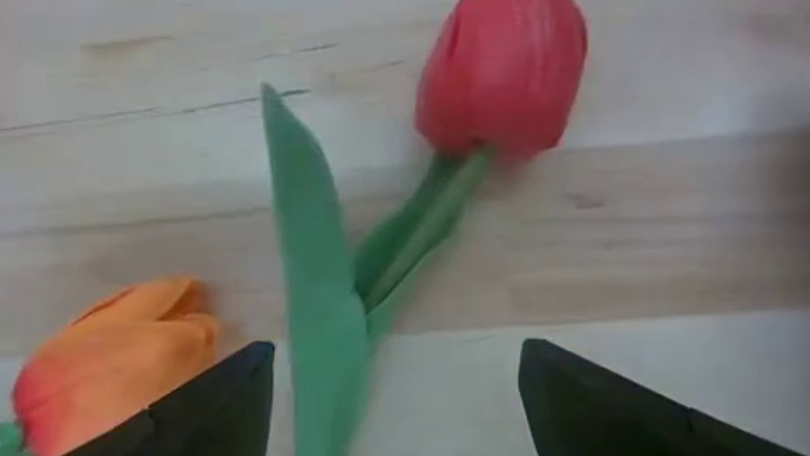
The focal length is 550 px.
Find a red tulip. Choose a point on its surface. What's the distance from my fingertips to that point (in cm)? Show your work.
Where the fingertips would meet: pixel (398, 358), depth ≈ 10.9 cm
Red tulip: pixel (507, 56), depth ≈ 11.1 cm
Forward = object depth − fingertip depth = 11.1 − 10.9 = 0.2 cm
Right of the fingertips ≈ 2.2 cm
Down from the fingertips ≈ -6.1 cm
Distance = √(forward² + right² + down²) = √(0.2² + 2.2² + (-6.1)²) = 6.5 cm
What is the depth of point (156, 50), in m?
0.15
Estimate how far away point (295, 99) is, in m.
0.15
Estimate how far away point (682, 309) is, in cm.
13.1
